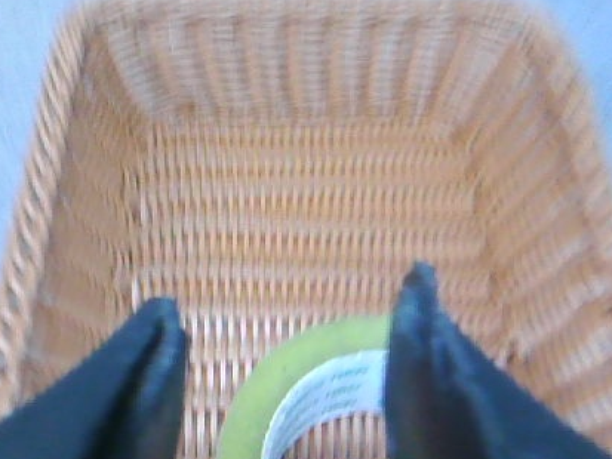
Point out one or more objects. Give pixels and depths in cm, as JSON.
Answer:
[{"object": "tape", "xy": [255, 450], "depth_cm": 24.4}, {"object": "basket floor", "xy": [313, 182], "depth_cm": 37.4}]

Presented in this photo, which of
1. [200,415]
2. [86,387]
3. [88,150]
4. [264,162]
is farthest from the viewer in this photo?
[264,162]

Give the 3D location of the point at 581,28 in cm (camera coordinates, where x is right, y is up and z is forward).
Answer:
(18.3, 13.3, 47.9)

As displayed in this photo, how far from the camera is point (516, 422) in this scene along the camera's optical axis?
79 mm

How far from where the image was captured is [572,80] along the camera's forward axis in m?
0.347

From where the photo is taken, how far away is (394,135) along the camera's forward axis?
39.4 centimetres

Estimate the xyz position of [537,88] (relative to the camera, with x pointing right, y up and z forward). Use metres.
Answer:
(0.112, 0.068, 0.350)

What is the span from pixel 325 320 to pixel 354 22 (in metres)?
0.150

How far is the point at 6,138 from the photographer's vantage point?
392 millimetres

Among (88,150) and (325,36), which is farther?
(325,36)

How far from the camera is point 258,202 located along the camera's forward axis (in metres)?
0.366

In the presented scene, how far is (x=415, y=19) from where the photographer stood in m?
0.364

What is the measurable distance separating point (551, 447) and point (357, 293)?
264 millimetres

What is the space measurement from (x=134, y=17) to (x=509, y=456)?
0.325 meters

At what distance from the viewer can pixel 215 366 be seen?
31.5 centimetres

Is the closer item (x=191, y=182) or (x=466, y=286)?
(x=466, y=286)

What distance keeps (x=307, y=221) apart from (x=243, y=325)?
0.211 feet

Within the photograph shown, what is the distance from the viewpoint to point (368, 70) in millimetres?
379
